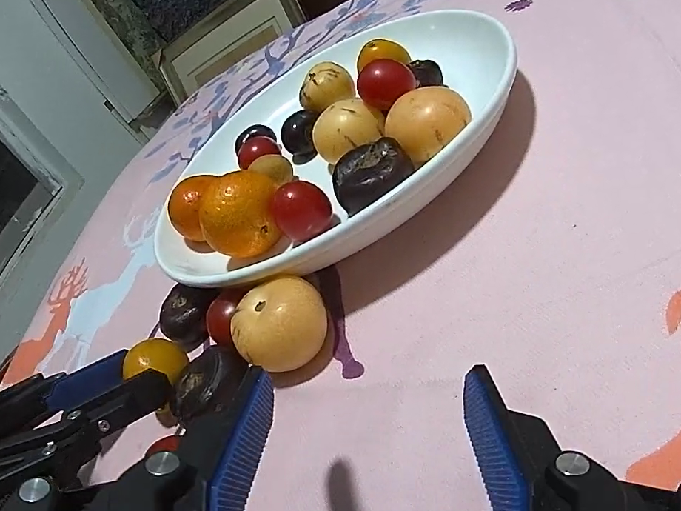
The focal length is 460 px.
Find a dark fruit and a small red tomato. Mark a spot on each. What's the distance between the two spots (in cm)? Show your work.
Dark fruit: pixel (373, 169), depth ≈ 20.2 cm
Small red tomato: pixel (299, 206), depth ≈ 21.1 cm
Difference across the image ≈ 3.8 cm
Depth difference = 21.1 − 20.2 = 0.9 cm
Total distance = √(difference across the image² + depth difference²) = √(3.8² + 0.9²) = 3.9 cm
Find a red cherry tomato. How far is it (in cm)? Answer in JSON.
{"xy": [386, 82], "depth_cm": 22.9}
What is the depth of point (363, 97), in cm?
24.0
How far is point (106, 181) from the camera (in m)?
1.39
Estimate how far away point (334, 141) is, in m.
0.24
